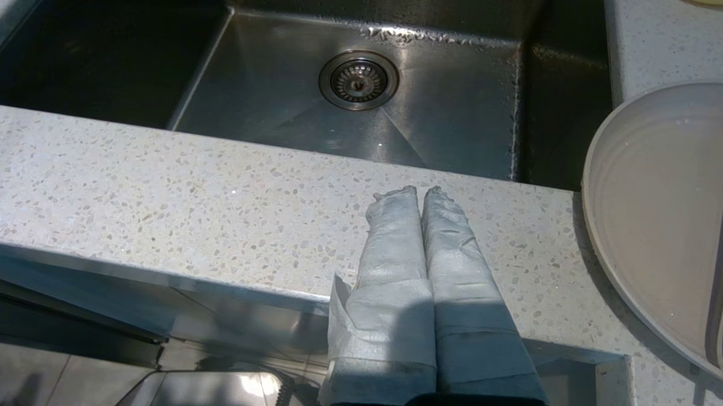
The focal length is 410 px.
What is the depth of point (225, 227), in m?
0.252
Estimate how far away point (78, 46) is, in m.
0.407
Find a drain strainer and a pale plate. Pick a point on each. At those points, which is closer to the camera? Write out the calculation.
Drain strainer: at (359, 78), depth ≈ 60.2 cm
Pale plate: at (669, 154), depth ≈ 25.9 cm
Comparison: 25.9 < 60.2
Answer: pale plate
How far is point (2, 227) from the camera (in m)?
0.253
